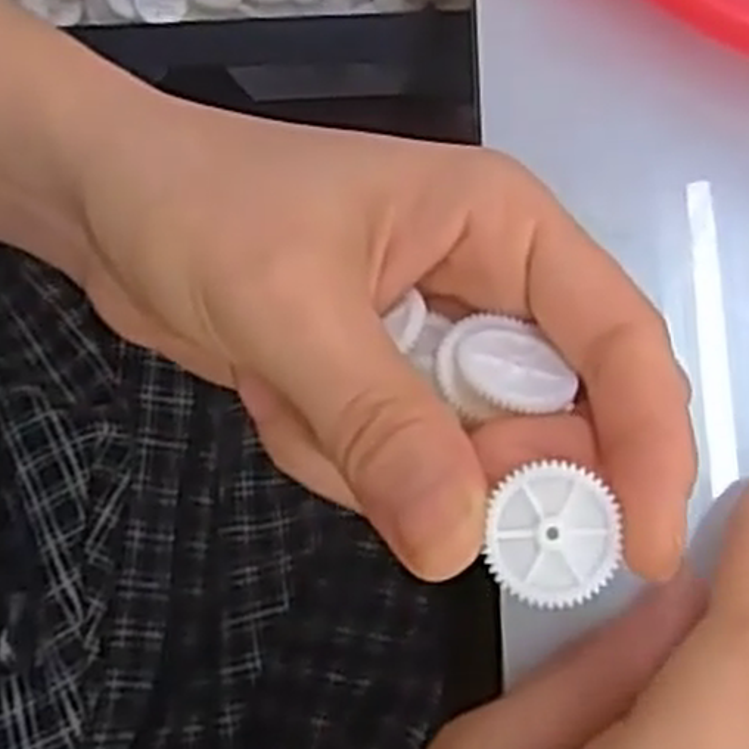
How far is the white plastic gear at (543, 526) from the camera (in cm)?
18.1
